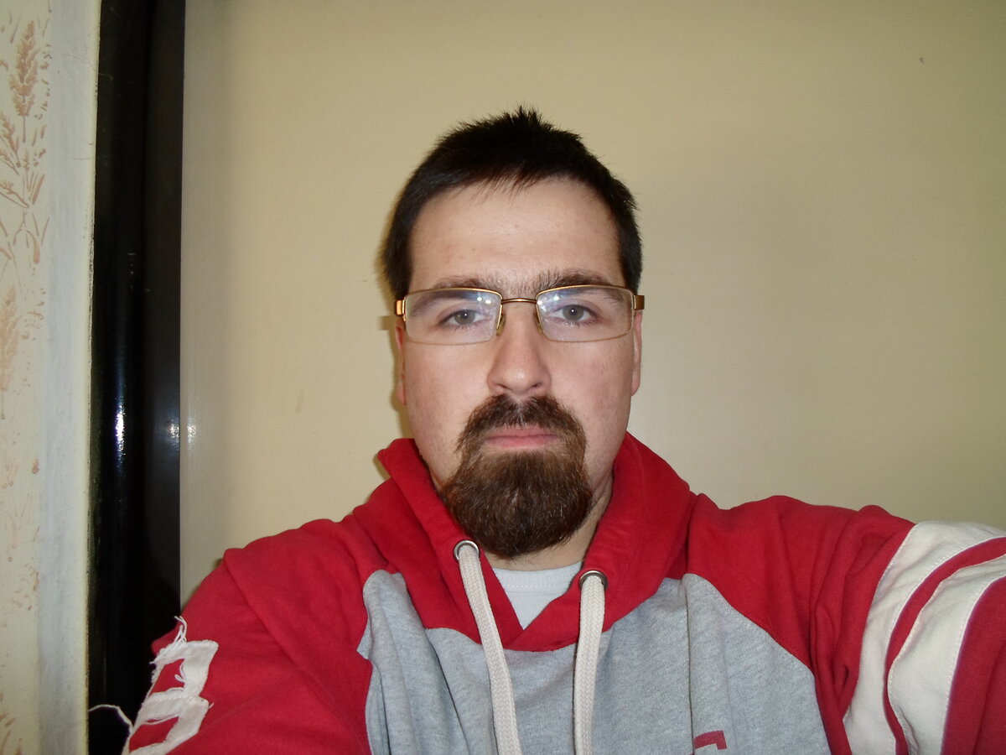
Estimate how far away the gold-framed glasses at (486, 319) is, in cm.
46.4
